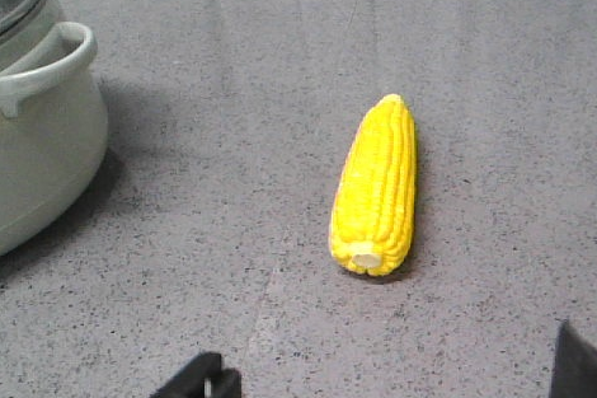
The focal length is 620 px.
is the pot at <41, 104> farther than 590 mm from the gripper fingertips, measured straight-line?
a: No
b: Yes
a: No
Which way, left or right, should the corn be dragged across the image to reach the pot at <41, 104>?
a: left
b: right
a: left
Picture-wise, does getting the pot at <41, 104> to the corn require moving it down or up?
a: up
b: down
b: down
